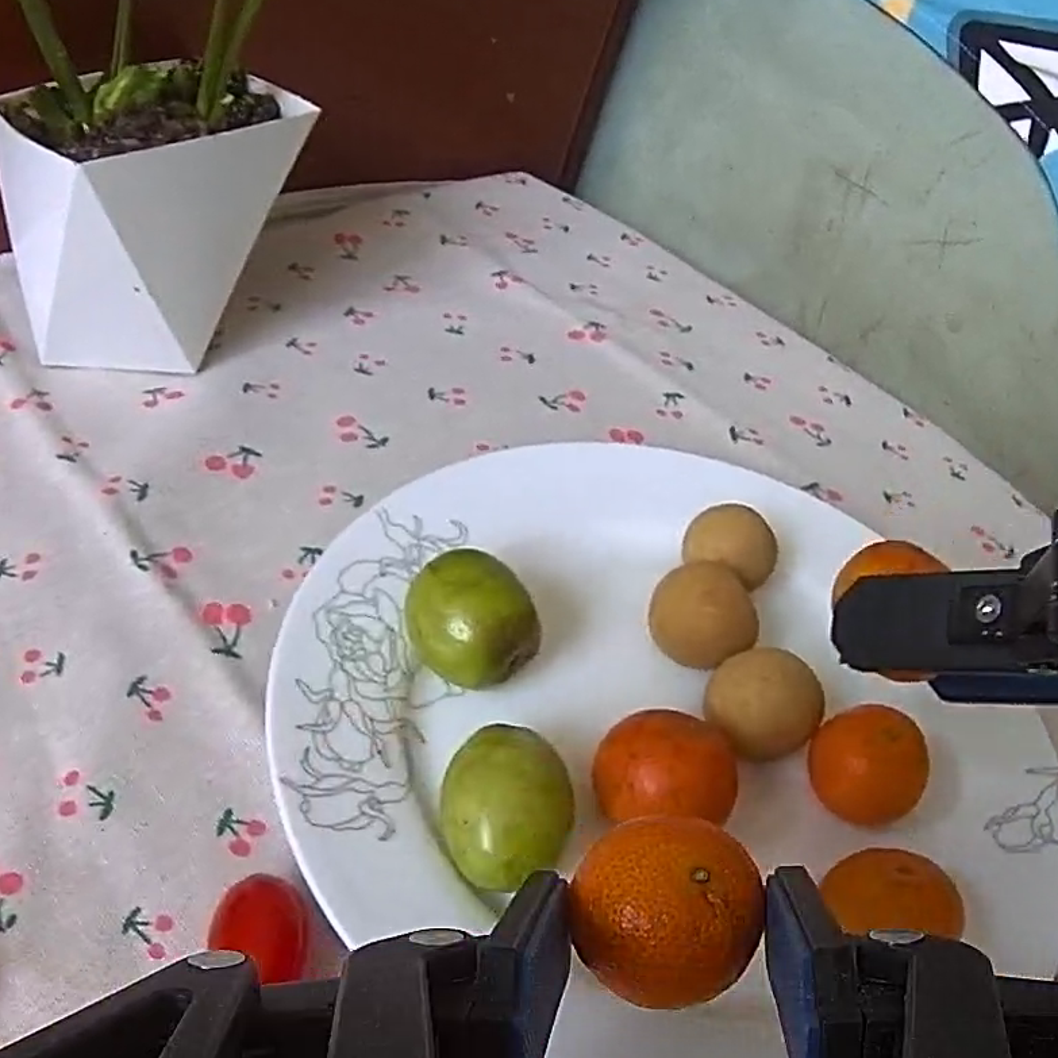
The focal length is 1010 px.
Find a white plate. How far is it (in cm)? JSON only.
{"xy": [587, 519], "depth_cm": 28.6}
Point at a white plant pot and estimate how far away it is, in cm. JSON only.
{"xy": [129, 250], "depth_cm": 24.2}
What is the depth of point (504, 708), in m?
0.238
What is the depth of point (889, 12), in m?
0.367
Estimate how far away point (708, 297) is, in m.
0.422
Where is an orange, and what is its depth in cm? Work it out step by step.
Location: (669, 897)
Edge pixels: (665, 816), (665, 1008)
Size in pixels = 1008 - 816 = 192 px
Actual size: about 2.8 cm
Depth = focal length * actual size / size in pixels = 1010 * 2.8 / 192 = 14.7 cm
